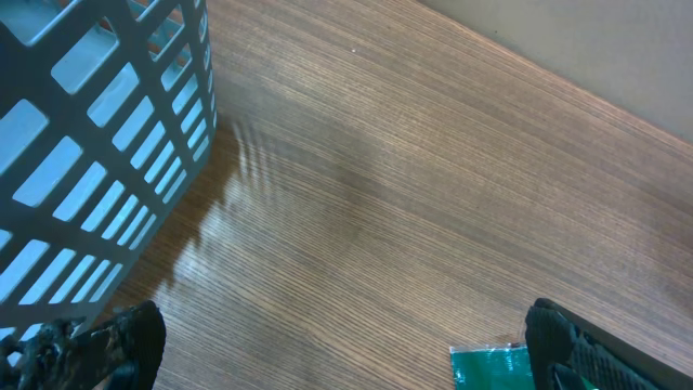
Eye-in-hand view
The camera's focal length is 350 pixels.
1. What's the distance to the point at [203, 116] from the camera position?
23.6 centimeters.
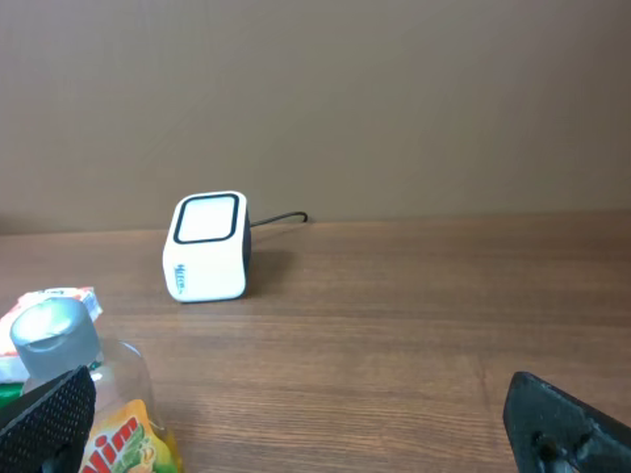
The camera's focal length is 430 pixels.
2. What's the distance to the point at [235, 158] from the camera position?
61.3 centimeters.
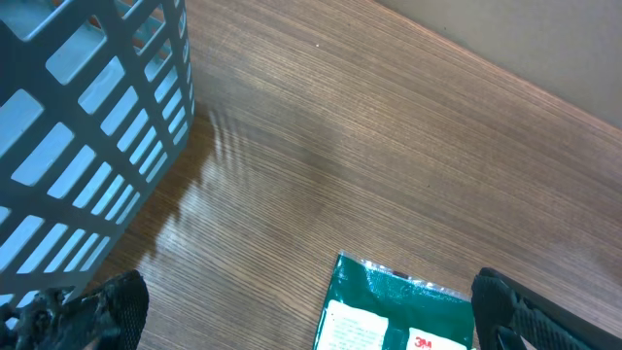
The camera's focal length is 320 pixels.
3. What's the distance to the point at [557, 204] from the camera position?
35.2 centimeters.
